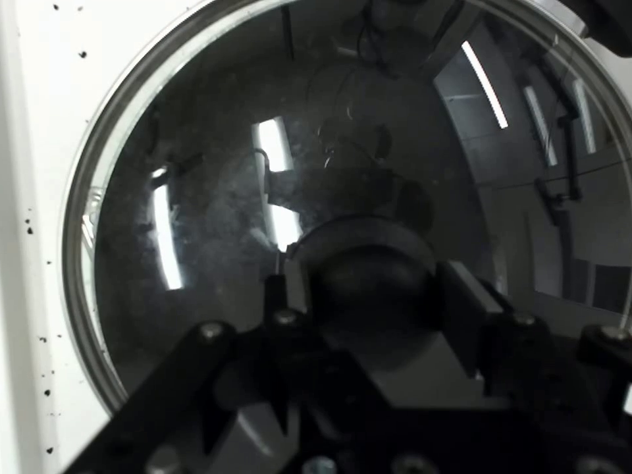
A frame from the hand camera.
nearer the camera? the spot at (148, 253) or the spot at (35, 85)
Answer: The spot at (148, 253).
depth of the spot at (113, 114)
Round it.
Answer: 19 centimetres.
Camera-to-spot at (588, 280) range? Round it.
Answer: 21 centimetres.
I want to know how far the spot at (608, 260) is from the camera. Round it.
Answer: 21 centimetres.
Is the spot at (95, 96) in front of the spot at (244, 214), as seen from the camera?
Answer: No.
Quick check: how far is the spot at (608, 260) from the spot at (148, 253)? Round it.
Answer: 19 centimetres.
